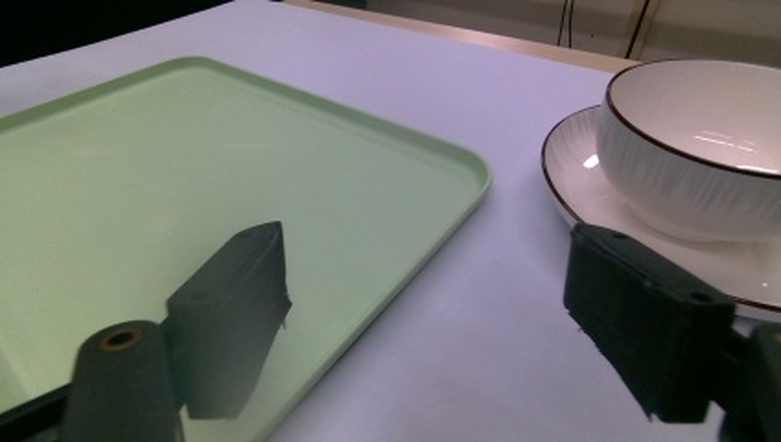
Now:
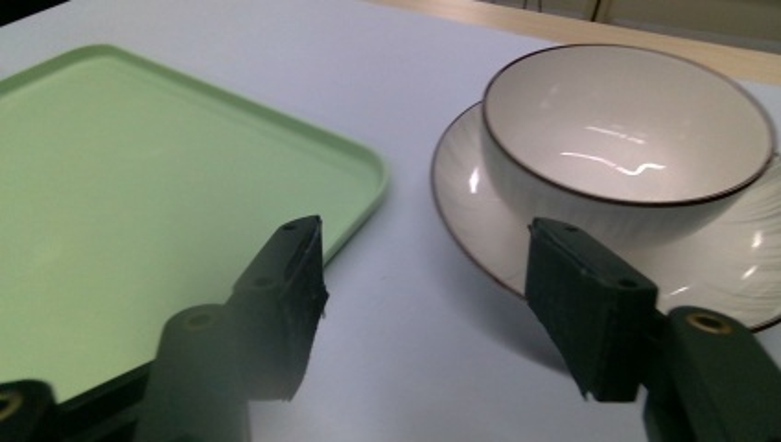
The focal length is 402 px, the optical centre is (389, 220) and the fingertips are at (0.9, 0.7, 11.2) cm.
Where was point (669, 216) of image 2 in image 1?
out of view
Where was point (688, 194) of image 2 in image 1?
out of view
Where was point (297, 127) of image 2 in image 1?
[396, 133]
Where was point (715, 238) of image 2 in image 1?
out of view
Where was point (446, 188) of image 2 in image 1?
[557, 184]
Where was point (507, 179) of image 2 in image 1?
[641, 166]
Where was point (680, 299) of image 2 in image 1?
out of view
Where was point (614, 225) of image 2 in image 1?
[758, 206]
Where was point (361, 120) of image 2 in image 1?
[453, 131]
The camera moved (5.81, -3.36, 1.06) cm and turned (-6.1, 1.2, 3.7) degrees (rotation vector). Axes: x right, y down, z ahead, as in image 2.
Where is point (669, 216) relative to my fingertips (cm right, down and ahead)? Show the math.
In image 1: out of view, so can't triangulate
Estimated depth ≈ 14.3 cm
Right of the camera = (x - centre x) * depth / focal length = (669 - 389) * 14.3 / 402 = 10.0 cm
Down from the camera = (y - centre y) * depth / focal length = (216 - 220) * 14.3 / 402 = -0.1 cm
From the fingertips = (right, down, depth) - fingertips = (10.0, -0.1, 14.3) - (0.9, 0.7, 11.2) = (9.1, -0.8, 3.1) cm
Between the fingers? no
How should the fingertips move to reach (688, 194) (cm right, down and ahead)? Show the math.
In image 1: out of view, so can't triangulate
Estimated depth ≈ 17.2 cm
Right of the camera = (x - centre x) * depth / focal length = (688 - 389) * 17.2 / 402 = 12.8 cm
Down from the camera = (y - centre y) * depth / focal length = (194 - 220) * 17.2 / 402 = -1.1 cm
From the fingertips = (right, down, depth) - fingertips = (12.8, -1.1, 17.2) - (0.9, 0.7, 11.2) = (11.9, -1.8, 6.0) cm
Between the fingers? no
